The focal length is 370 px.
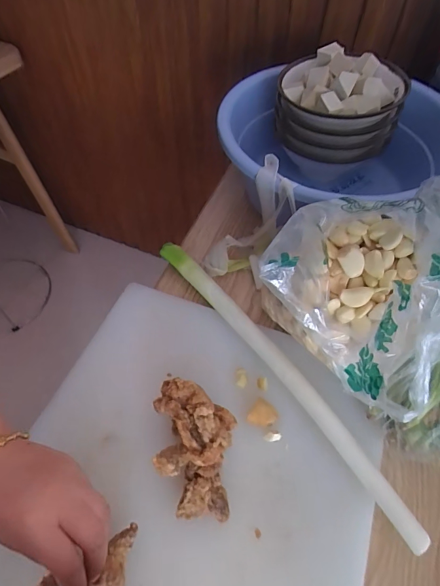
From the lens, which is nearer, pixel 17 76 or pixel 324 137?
pixel 324 137

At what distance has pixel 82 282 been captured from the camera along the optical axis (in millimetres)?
1484

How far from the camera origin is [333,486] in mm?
360

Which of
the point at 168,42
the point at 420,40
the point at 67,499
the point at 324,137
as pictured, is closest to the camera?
the point at 67,499

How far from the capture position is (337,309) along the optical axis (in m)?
0.375

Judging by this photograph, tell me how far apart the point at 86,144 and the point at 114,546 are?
1.201m

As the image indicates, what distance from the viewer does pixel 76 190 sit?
141.0 cm

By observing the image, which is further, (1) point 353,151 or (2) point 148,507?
(1) point 353,151

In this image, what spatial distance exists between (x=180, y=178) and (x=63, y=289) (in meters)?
0.638

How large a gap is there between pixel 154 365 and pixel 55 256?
4.104 ft

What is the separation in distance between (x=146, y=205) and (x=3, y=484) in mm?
1289

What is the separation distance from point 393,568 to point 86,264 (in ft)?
4.626

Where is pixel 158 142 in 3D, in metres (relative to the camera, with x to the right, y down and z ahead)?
(-0.197, -0.483, 1.194)

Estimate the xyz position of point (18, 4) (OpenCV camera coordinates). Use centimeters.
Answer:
(-45.0, -64.4, 82.8)

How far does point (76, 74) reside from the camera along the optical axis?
983mm

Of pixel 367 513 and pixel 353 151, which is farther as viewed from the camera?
pixel 353 151

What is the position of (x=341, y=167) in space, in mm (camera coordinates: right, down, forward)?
(195, -201, 595)

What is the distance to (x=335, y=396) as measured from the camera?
15.95 inches

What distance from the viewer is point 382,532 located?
0.350 m

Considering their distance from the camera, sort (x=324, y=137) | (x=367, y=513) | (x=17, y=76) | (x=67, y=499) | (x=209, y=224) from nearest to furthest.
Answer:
(x=67, y=499) → (x=367, y=513) → (x=324, y=137) → (x=209, y=224) → (x=17, y=76)

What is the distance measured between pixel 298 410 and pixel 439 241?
21.8cm

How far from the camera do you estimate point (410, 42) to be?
70.8 cm

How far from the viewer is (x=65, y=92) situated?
3.429 ft
